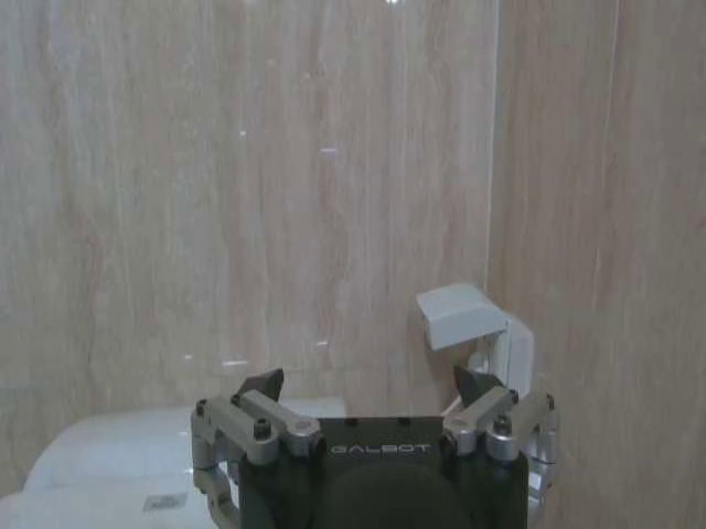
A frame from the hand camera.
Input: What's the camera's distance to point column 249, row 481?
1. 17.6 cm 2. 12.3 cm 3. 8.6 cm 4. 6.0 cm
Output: 2
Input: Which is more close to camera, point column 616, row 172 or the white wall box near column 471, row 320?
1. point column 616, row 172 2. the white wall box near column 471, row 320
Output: 1
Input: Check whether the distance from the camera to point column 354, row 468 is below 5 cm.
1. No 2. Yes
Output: 1
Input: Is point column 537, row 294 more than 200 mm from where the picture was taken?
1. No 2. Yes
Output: 2
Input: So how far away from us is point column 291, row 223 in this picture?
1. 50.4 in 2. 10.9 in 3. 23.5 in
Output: 3
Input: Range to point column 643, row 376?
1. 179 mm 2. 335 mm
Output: 2
